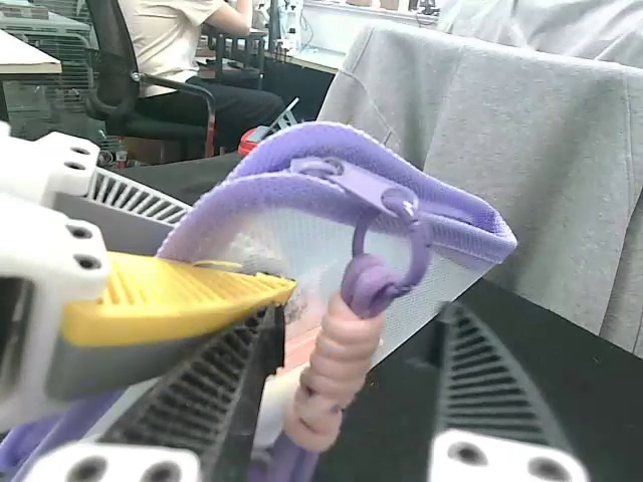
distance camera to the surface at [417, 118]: 0.692 m.
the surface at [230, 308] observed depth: 0.124 m.
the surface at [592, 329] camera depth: 0.557 m.
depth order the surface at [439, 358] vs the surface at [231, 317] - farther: The surface at [231, 317].
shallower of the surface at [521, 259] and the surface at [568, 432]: The surface at [568, 432].
